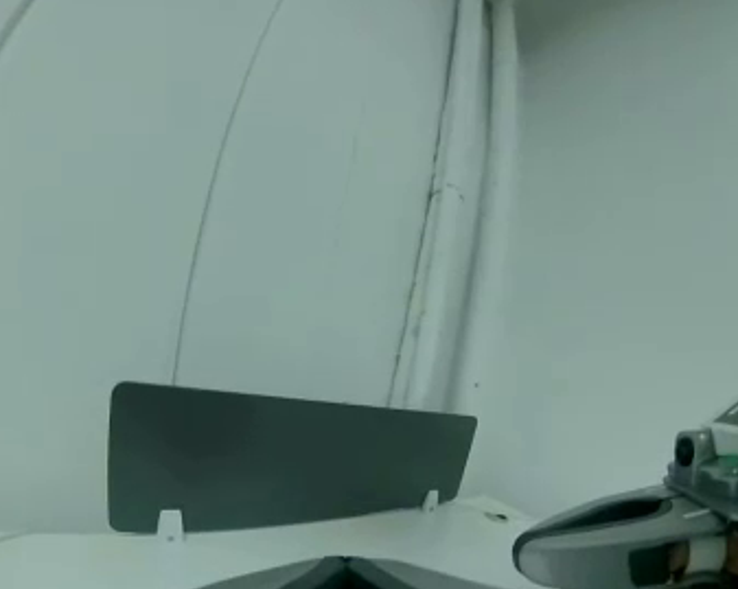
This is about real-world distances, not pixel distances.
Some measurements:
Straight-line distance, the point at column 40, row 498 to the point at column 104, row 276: 39.4 cm.
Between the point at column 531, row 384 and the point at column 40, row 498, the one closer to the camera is the point at column 40, row 498.
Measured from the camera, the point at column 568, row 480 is 72.8 cm away.
